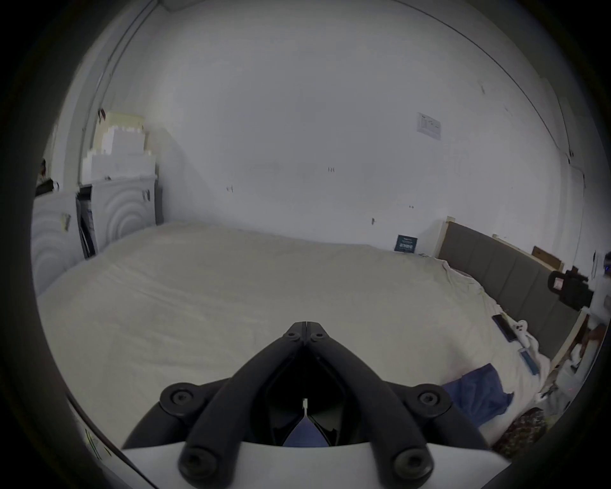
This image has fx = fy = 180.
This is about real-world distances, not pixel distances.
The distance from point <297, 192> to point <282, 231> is 10.9 inches.
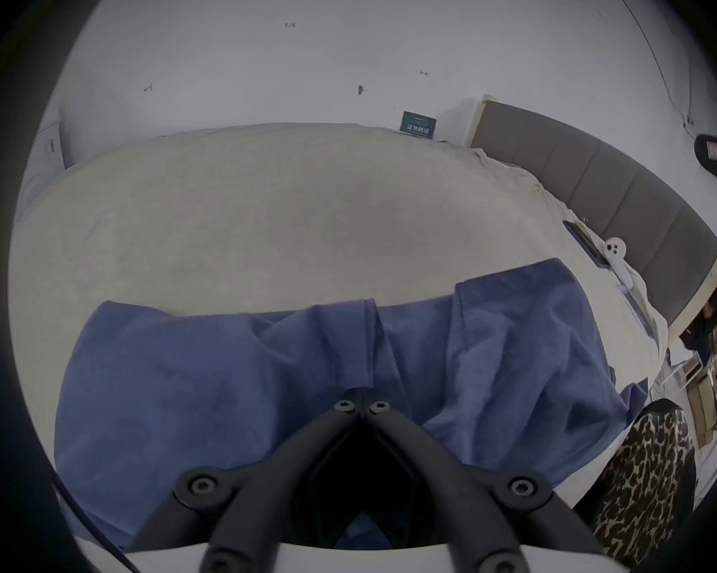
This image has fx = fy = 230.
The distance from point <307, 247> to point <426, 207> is 7.5 inches.
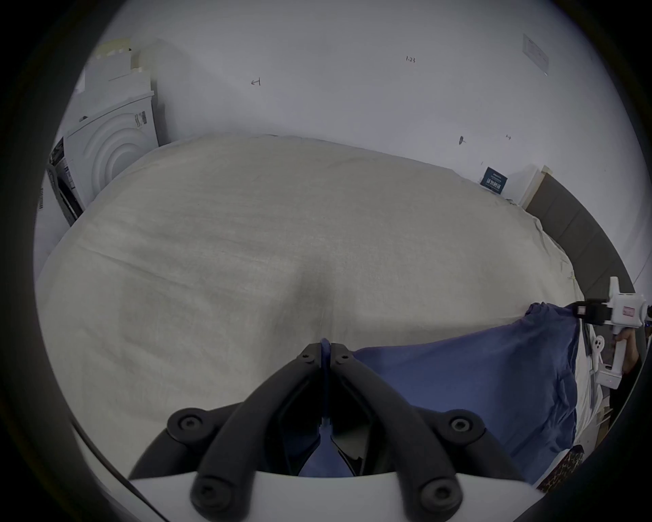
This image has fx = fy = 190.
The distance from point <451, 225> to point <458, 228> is 0.9 inches.
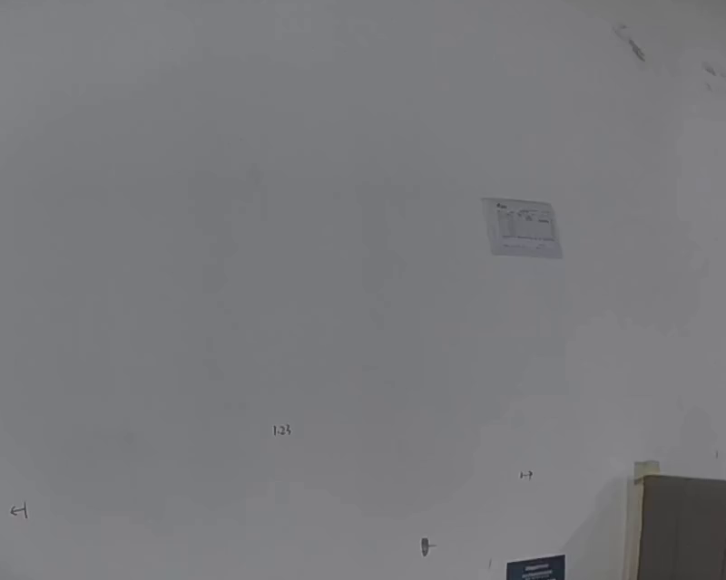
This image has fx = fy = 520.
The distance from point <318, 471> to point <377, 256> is 21.3 inches.
